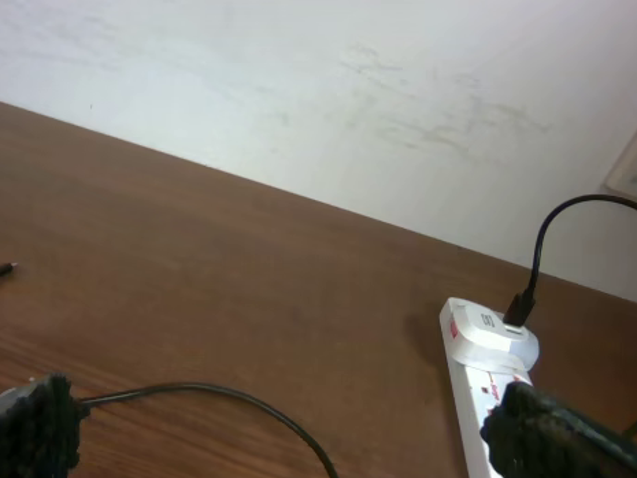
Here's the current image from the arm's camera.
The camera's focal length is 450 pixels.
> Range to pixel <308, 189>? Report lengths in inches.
24.8
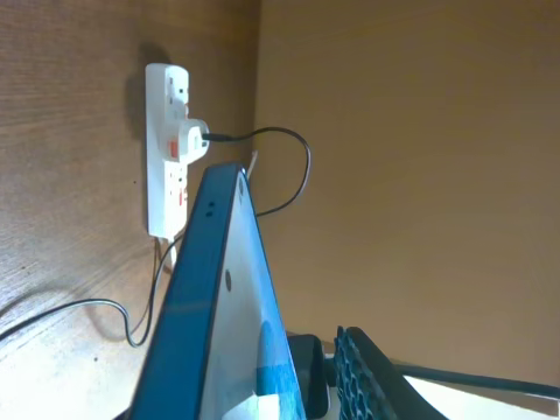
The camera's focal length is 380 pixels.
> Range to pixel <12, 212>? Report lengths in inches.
11.4
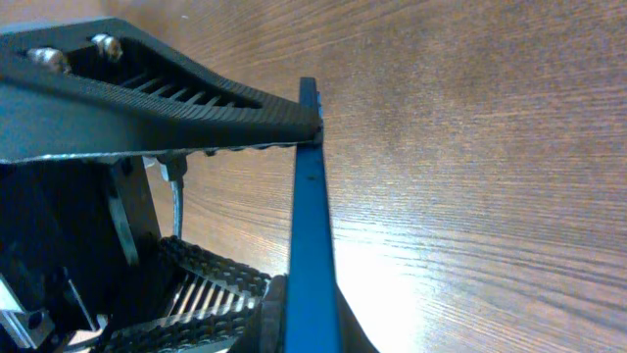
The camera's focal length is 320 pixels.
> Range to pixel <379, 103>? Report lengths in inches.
8.5
